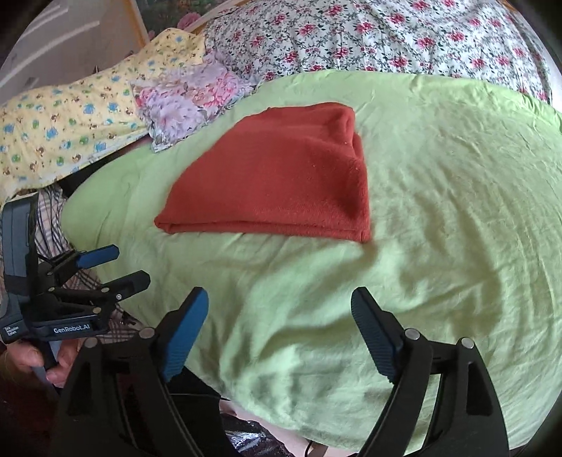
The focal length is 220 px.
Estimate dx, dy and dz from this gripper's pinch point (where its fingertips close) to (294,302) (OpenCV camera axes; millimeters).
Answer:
(10, 11, 17)

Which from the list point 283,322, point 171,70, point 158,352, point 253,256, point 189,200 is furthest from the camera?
point 171,70

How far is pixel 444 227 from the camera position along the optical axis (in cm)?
14.2

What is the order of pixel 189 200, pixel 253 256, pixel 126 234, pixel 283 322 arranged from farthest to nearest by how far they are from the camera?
pixel 126 234
pixel 189 200
pixel 253 256
pixel 283 322

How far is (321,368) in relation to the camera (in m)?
0.116

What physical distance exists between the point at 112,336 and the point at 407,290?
0.733 ft

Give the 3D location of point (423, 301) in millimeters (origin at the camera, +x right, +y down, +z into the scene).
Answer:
(96, 44, 115)

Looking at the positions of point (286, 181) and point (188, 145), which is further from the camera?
point (188, 145)

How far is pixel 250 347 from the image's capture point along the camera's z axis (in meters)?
0.138

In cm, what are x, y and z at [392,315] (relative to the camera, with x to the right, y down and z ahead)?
(4.9, 3.5, 8.0)

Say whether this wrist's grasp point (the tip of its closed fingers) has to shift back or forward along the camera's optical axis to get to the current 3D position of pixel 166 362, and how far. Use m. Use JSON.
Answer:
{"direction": "back", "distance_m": 0.070}

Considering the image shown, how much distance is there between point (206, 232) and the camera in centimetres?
21.9

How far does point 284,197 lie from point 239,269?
7.1 cm

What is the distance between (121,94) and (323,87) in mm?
575

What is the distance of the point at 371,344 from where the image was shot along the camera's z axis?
7.9cm

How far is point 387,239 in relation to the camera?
0.509 ft

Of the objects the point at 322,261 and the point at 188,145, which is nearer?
the point at 322,261

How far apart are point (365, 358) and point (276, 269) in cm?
9.2

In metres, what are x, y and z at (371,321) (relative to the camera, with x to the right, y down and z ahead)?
(0.040, 0.038, 0.083)

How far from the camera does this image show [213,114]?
1.846 ft

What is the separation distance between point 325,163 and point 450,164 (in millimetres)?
166

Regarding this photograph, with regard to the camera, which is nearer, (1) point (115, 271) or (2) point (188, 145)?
(1) point (115, 271)

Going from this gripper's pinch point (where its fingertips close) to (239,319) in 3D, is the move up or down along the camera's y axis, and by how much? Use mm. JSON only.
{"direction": "down", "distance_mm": 27}

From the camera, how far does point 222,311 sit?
0.525ft

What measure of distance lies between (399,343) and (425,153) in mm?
259

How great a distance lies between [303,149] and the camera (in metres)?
0.204

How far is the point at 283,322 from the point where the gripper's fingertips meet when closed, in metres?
0.027
